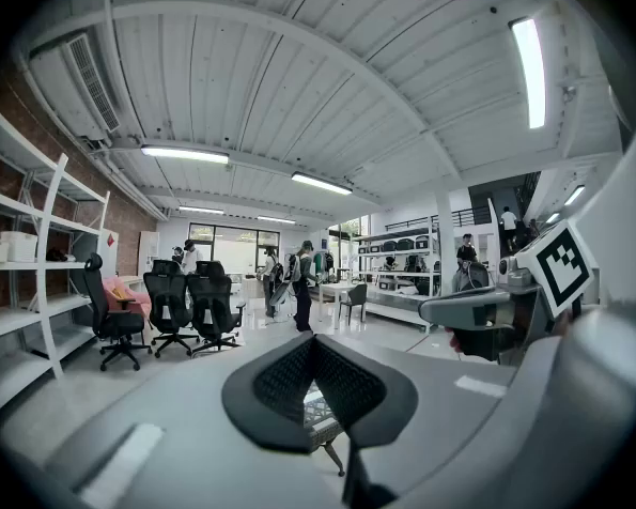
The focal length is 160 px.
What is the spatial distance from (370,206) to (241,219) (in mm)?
4088

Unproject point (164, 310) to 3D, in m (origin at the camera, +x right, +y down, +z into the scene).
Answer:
(-1.718, 0.636, 1.321)

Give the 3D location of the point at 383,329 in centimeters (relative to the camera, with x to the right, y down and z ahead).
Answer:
(119.2, 136.8, 268.1)

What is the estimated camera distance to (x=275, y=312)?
11.963ft

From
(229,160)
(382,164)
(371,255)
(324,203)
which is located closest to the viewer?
(229,160)

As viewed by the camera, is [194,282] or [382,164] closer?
[194,282]

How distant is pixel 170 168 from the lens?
220.6 cm

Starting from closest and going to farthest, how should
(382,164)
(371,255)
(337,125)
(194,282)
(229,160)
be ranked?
(194,282), (337,125), (229,160), (382,164), (371,255)

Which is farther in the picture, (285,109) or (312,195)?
(312,195)

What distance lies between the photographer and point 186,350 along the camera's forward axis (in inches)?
59.22

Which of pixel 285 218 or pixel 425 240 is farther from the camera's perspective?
pixel 285 218

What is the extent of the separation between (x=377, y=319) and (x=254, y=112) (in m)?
4.144

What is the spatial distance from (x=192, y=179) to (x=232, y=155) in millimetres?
1560

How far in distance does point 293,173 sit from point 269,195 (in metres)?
1.755

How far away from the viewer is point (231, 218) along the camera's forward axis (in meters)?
4.820

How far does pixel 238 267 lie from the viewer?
4993mm

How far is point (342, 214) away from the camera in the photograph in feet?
17.266

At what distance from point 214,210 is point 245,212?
108.3 centimetres

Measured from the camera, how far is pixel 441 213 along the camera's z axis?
8.833ft

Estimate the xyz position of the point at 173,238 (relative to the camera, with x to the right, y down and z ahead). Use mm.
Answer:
(-4440, -484, 3933)

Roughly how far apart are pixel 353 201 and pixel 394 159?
1.855 metres

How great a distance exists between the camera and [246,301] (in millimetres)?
3426

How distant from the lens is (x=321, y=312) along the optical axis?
327.7 cm
